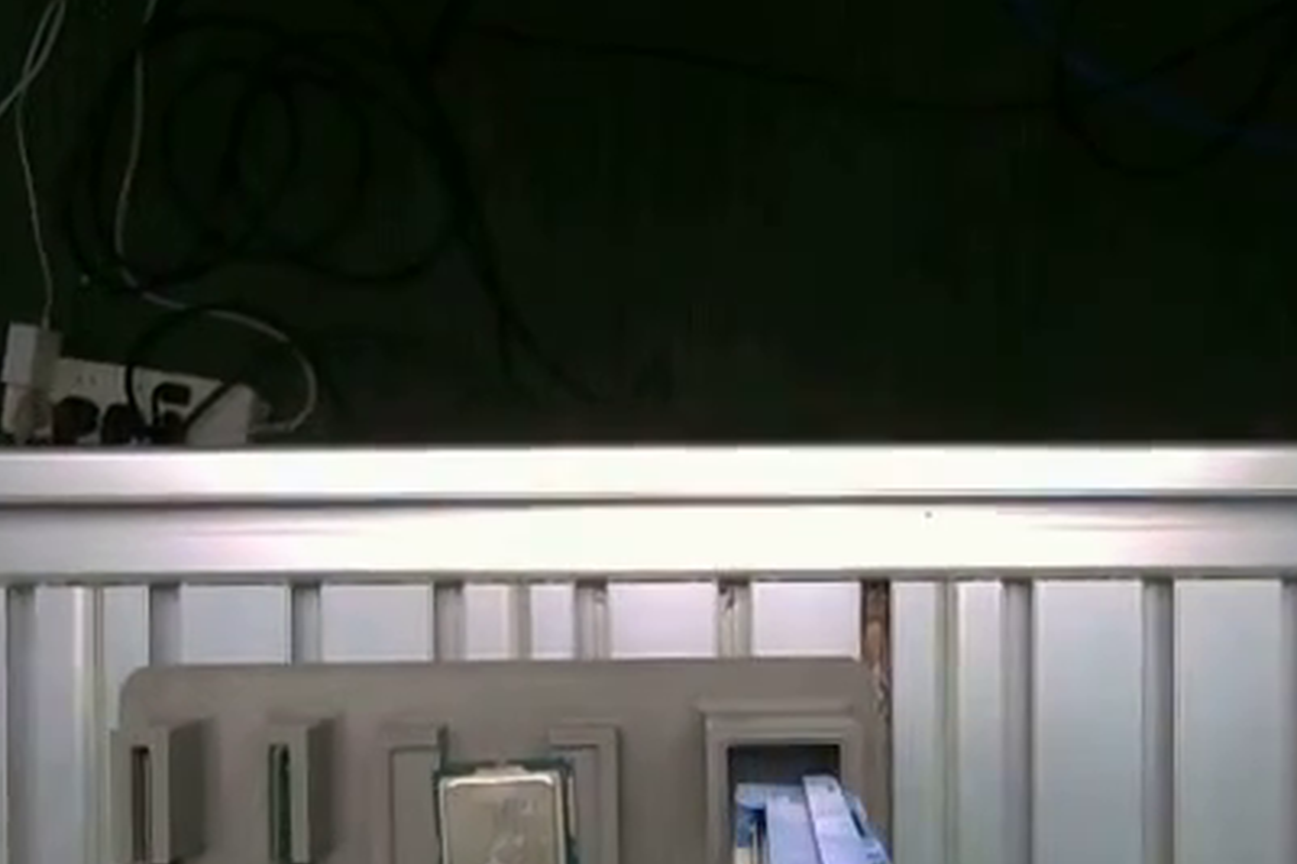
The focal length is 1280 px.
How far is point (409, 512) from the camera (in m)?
0.358
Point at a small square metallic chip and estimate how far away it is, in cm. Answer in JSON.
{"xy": [502, 813], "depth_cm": 33.8}
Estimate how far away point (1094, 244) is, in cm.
119.4
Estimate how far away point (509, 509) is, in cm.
35.8
